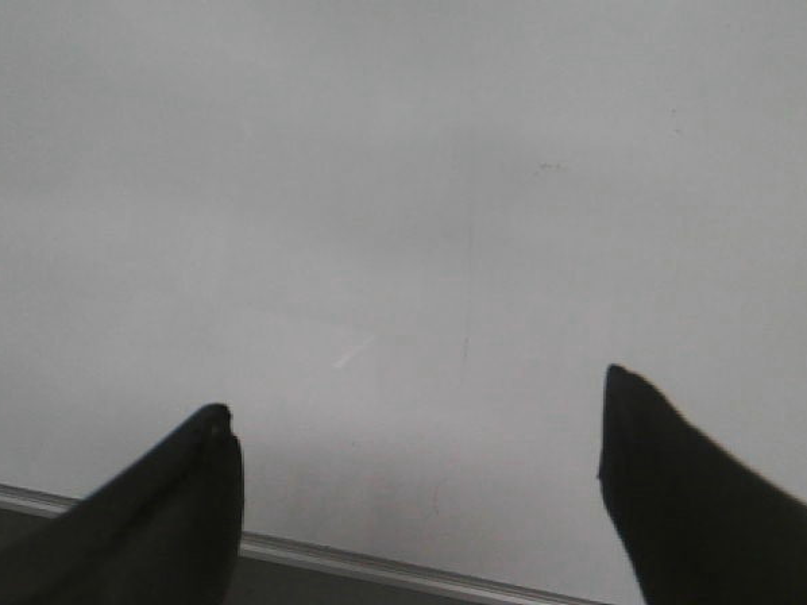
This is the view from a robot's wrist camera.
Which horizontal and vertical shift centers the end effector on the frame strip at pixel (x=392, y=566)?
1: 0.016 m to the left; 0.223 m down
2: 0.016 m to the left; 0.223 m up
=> 1
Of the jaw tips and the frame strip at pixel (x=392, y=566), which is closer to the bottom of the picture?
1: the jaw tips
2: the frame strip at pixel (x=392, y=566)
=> 2
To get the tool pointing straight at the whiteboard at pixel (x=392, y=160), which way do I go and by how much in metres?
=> 0.014 m to the left; 0.013 m up
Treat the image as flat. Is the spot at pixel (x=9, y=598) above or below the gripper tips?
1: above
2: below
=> 2
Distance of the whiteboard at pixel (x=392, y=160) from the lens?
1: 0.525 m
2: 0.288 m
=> 2
